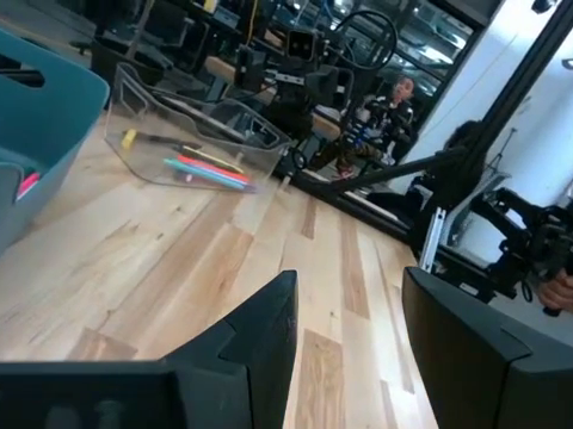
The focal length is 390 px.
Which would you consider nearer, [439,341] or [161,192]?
[439,341]

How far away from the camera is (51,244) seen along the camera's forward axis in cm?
34.7

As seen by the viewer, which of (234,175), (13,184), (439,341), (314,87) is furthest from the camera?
(234,175)

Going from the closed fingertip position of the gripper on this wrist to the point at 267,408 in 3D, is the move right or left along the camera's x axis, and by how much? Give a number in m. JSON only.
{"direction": "left", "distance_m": 0.021}

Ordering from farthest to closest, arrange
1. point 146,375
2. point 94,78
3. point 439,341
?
point 94,78, point 439,341, point 146,375

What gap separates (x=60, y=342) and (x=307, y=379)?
196mm

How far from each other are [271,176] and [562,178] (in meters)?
3.53

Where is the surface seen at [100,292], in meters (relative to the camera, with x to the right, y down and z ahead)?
(-0.151, 0.064, 0.324)

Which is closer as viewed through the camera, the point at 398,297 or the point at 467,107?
the point at 398,297

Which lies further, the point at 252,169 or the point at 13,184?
the point at 252,169

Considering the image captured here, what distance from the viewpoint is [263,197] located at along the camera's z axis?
2.222ft

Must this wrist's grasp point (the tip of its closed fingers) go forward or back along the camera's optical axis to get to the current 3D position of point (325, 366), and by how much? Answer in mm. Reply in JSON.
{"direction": "forward", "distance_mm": 258}

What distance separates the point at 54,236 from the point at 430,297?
1.194 ft

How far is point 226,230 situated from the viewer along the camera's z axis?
1.683ft

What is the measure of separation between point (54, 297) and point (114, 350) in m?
0.07

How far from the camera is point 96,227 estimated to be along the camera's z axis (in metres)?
0.40

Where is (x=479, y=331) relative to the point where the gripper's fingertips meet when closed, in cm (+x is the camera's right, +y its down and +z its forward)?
(1.6, 0.1, -4.3)

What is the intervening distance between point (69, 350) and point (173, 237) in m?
0.19

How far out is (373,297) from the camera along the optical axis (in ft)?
1.76

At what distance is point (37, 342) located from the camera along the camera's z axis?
263 mm

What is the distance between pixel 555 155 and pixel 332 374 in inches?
150.81

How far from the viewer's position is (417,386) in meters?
0.40

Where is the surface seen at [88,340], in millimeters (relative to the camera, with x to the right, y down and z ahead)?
(-140, 89, 282)

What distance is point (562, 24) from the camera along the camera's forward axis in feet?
2.09

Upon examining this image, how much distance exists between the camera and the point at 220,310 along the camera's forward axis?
1.218 feet

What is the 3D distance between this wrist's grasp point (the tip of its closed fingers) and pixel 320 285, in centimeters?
39.8

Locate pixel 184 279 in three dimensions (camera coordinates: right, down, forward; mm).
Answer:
(-100, 64, 387)
